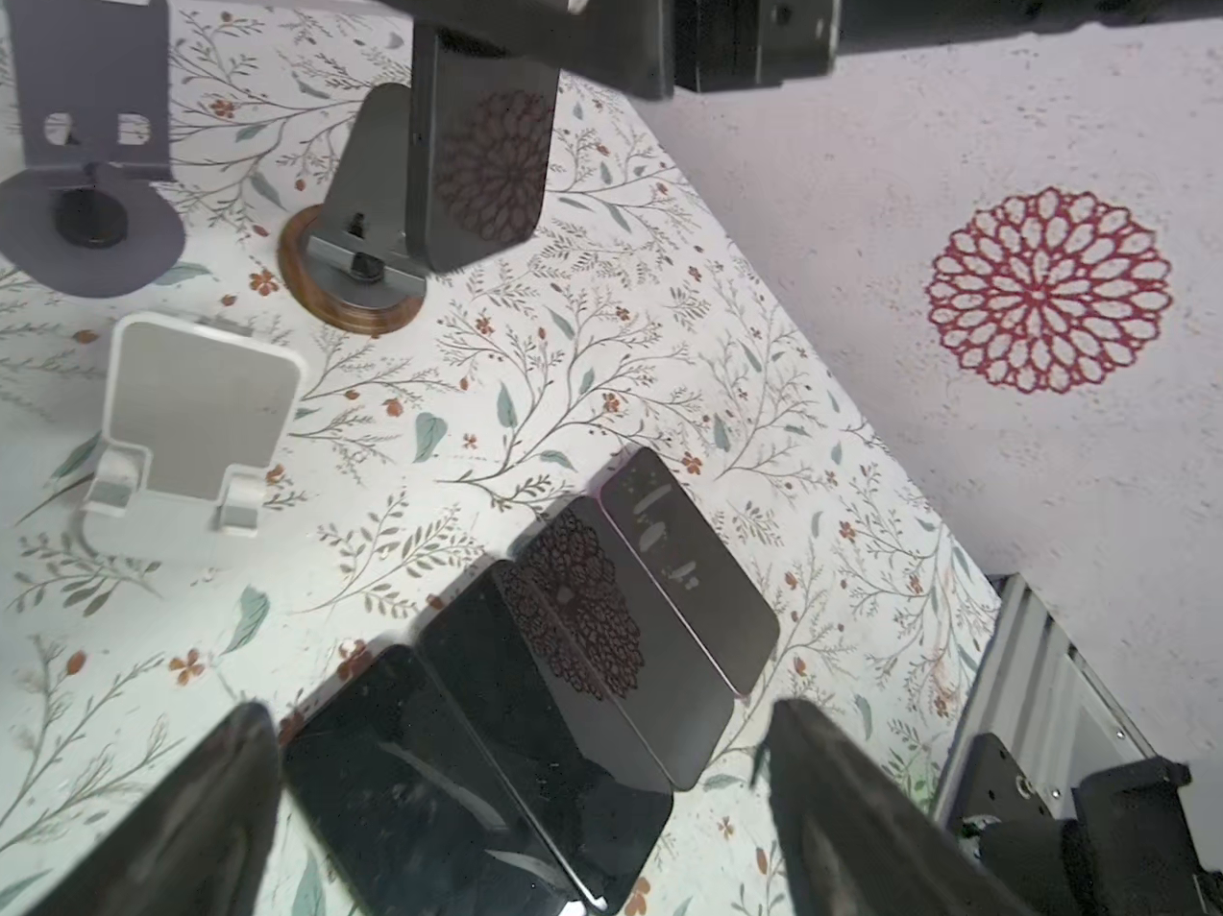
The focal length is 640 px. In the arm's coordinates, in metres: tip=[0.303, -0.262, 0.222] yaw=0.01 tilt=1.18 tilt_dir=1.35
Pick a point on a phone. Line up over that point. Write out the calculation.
Phone: pixel (653, 513)
Spot straight below the gripper: (252, 841)
Offset right in the picture ~ 0.207 m
Offset up in the picture ~ 0.168 m
Picture right, in the arm's axes = (cos(yaw), sin(yaw)) = (cos(0.01), sin(0.01)) = (1.000, 0.010)
Picture up, in the arm's axes = (-sin(yaw), cos(yaw)) = (-0.010, 1.000)
Move = offset right * picture right + offset up * picture up = 0.207 * (1.000, 0.010) + 0.168 * (-0.010, 1.000) = (0.205, 0.170) m
Goal = tip + move = (0.303, -0.262) + (0.205, 0.170) = (0.508, -0.092) m
Distance to move = sqrt(0.205**2 + 0.170**2) = 0.266 m
Lined up already (within 0.02 m)? 0.266 >= 0.02, so no
